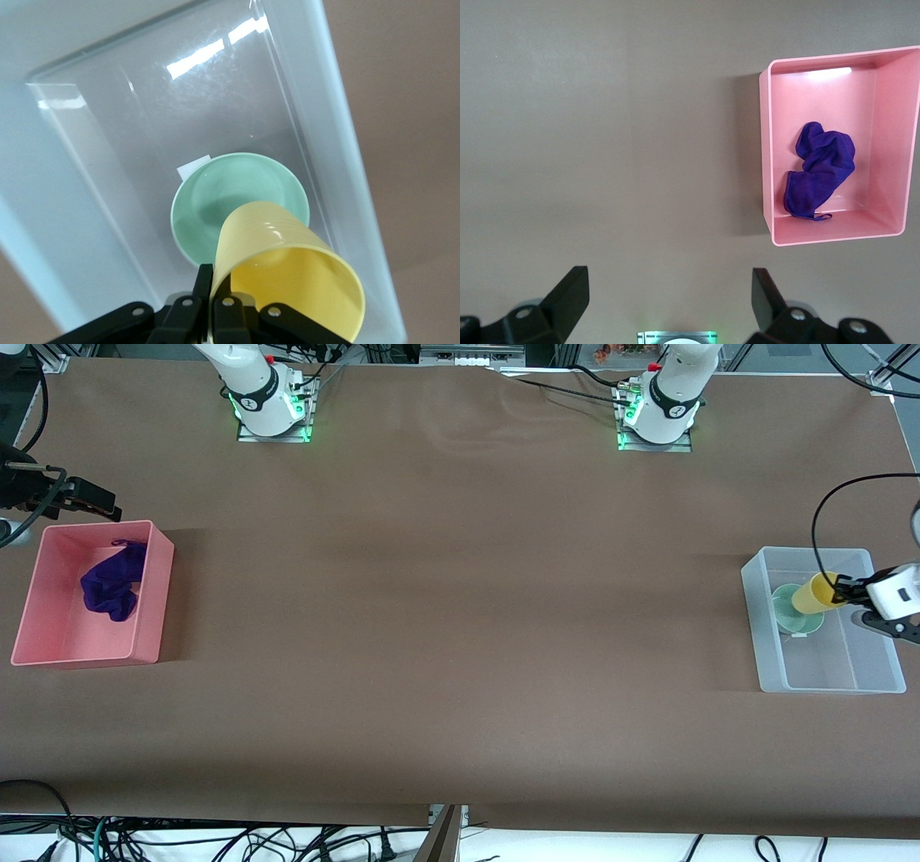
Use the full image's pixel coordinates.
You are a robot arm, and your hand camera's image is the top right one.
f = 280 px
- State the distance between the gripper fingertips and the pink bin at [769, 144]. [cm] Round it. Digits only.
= 35
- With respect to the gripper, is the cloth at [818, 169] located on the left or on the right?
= right
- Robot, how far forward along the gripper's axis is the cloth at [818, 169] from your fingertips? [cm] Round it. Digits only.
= 37
